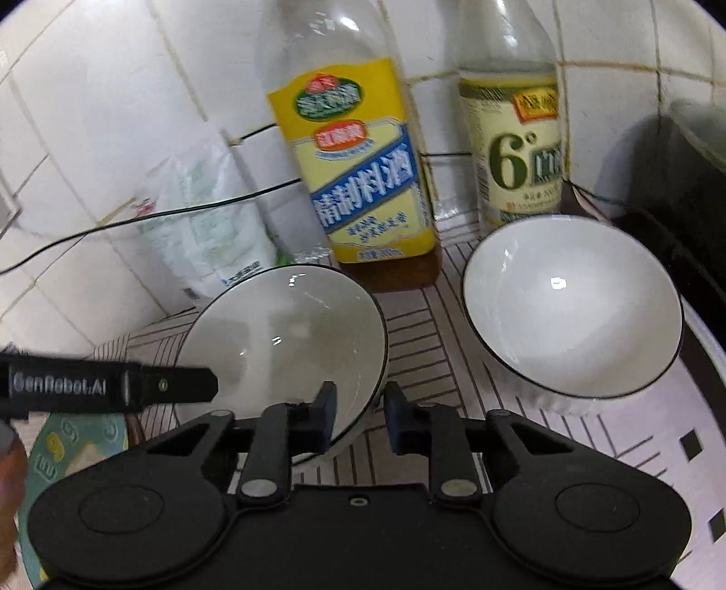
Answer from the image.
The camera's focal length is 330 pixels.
What's the camera's distance to the point at <645, 381>? Tell me briefly. -> Looks like 10.3cm.
How far from the camera would you say the point at <173, 285> is? Tell me briefly. -> Approximately 31.8cm.
Is the gap between the camera and the point at <357, 252> smaller than 10cm? -> no
